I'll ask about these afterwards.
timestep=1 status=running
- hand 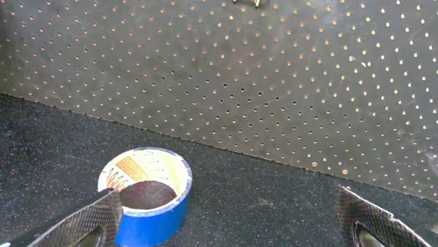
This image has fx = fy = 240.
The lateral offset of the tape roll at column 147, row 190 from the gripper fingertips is 101 mm to the left.
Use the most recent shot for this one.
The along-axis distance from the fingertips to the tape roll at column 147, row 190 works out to 132 mm.
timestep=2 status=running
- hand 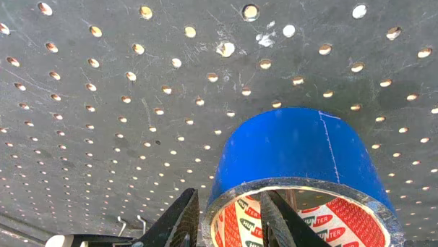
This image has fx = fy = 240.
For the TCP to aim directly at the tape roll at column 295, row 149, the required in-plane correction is 28 mm to the right and 14 mm up.
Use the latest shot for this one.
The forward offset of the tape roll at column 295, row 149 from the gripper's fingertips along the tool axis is 11 mm.
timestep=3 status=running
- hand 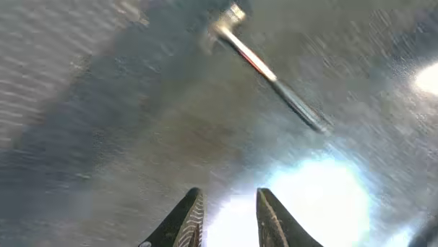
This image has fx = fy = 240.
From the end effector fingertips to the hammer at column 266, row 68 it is 218 mm.
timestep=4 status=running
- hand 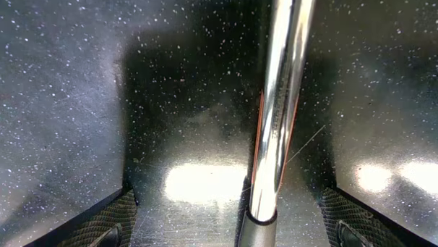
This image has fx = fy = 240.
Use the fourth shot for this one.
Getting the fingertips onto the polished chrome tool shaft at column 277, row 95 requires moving 15 mm to the right, 46 mm up and 6 mm back.
